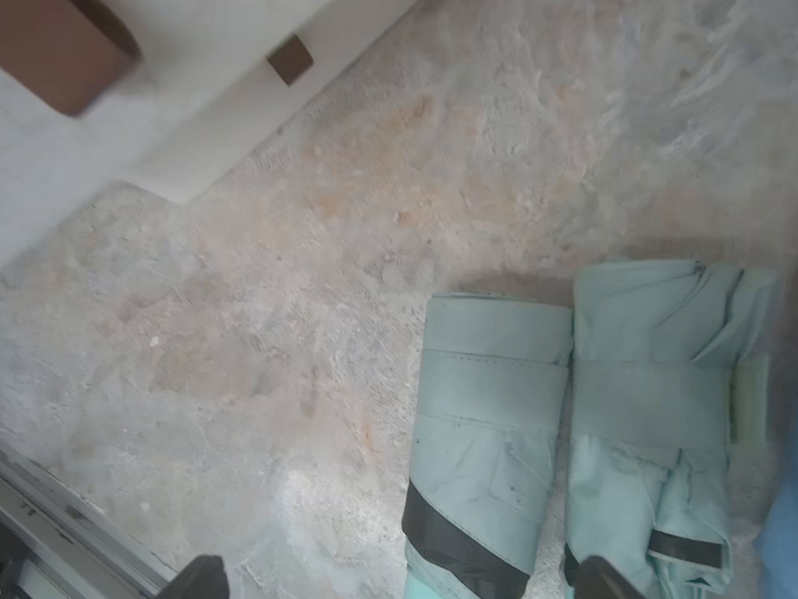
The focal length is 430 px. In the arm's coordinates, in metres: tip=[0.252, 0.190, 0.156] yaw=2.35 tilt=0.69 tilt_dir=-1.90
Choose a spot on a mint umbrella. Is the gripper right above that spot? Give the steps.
Mint umbrella: at (488, 426)
Spot straight below the gripper: (483, 476)
Error right in the image ≈ 0.003 m
Error up in the image ≈ 0.021 m
Image right, in the arm's axes = (cos(yaw), sin(yaw)) = (cos(2.35), sin(2.35)) = (-0.703, 0.711)
Image up, in the arm's axes = (-sin(yaw), cos(yaw)) = (-0.711, -0.703)
Move = error right × image right + error up × image up = 0.003 × (-0.703, 0.711) + 0.021 × (-0.711, -0.703) = (-0.017, -0.013) m
Target = tip + move = (0.252, 0.190) + (-0.017, -0.013) = (0.235, 0.177) m
Length of the move = √((-0.017)² + (-0.013)²) = 0.021 m
Lined up (within 0.02 m)? 0.021 ≥ 0.02, so no
